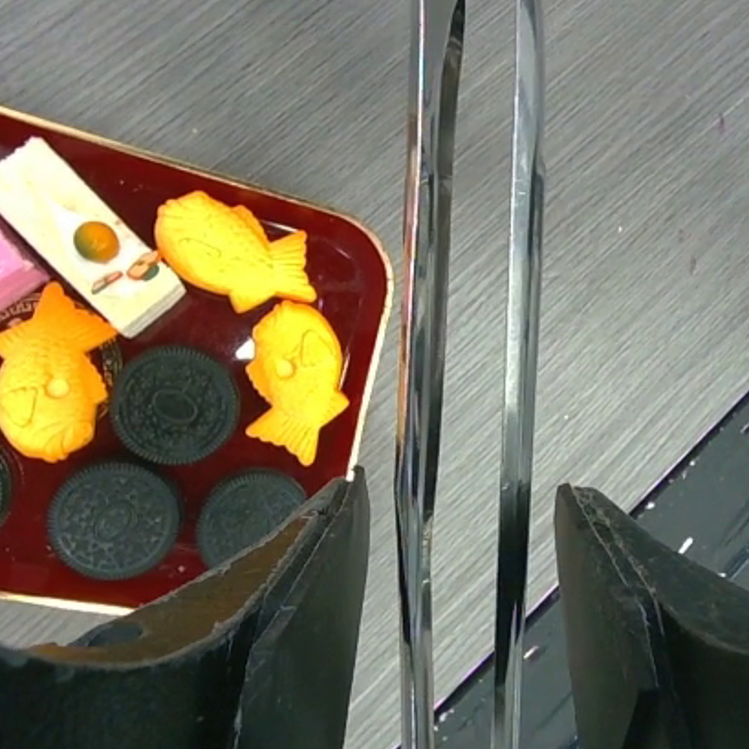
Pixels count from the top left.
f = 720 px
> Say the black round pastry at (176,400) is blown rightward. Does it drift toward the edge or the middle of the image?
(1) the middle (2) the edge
1
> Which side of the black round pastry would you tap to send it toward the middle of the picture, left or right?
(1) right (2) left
2
